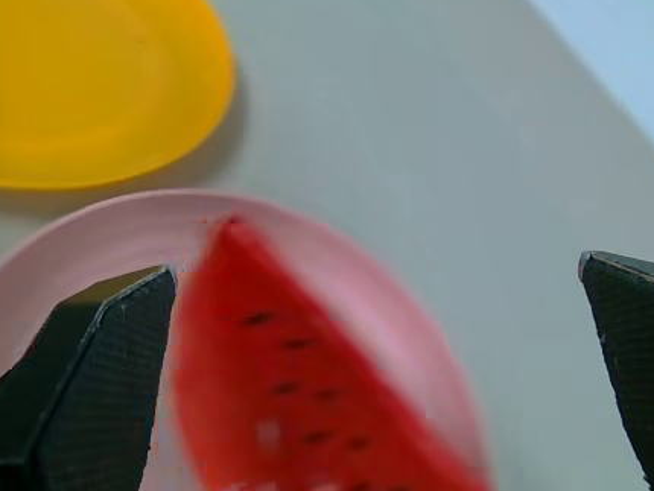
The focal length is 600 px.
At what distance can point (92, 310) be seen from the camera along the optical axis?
0.073 m

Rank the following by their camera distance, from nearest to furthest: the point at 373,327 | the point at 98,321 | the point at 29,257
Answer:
the point at 98,321 → the point at 29,257 → the point at 373,327

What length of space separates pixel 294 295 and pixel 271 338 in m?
0.014

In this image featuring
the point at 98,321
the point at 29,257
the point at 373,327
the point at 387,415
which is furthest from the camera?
the point at 373,327

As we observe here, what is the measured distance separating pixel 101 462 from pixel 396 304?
20.9cm

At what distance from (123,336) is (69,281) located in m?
0.148

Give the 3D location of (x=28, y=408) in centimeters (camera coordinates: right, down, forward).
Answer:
(-3.0, 1.7, 6.0)

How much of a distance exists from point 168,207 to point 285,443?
0.110m

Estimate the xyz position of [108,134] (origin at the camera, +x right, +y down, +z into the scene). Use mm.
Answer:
(-97, -49, 264)

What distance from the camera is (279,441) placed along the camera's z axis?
17.4 centimetres

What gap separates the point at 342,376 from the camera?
162 millimetres

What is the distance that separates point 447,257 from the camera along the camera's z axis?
1.080ft

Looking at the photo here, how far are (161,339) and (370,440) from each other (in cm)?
8.7

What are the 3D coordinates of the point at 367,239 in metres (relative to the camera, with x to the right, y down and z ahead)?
(0.021, -0.003, 0.308)

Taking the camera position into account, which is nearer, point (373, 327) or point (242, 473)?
point (242, 473)

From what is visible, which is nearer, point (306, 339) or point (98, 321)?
point (98, 321)

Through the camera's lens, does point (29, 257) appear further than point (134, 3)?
No

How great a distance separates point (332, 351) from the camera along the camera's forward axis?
0.528 feet

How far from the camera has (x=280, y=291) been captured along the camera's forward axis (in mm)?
161

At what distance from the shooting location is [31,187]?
22.2 cm

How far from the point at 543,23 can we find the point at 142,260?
0.520m

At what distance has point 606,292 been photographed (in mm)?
95

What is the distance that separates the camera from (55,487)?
60 millimetres
